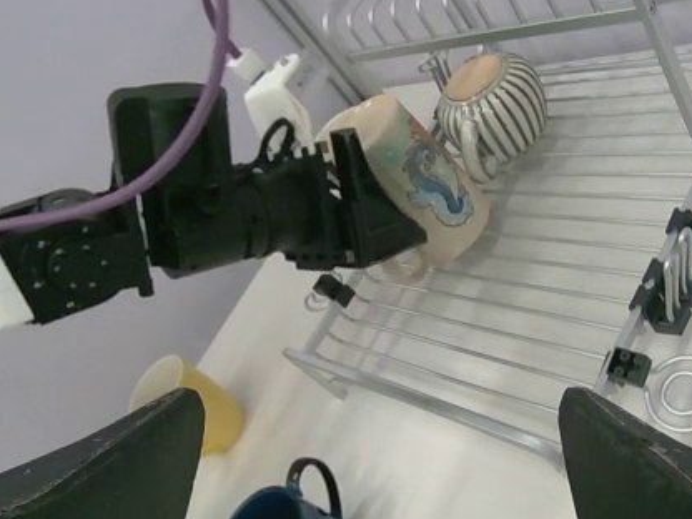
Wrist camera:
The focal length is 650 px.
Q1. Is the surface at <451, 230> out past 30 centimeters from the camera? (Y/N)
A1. Y.

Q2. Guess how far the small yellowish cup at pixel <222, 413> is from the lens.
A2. 70.6 centimeters.

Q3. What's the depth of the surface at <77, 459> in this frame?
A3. 9.9 centimeters.

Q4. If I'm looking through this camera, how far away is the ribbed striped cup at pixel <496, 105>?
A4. 59.0 centimeters.

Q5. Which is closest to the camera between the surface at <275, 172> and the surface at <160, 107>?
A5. The surface at <160, 107>.

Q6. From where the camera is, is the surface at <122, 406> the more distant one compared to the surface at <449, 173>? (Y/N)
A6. Y.

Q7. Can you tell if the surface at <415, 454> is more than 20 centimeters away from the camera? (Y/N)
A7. Y.

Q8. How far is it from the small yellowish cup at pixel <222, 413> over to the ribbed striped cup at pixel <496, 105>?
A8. 42.3 centimeters.

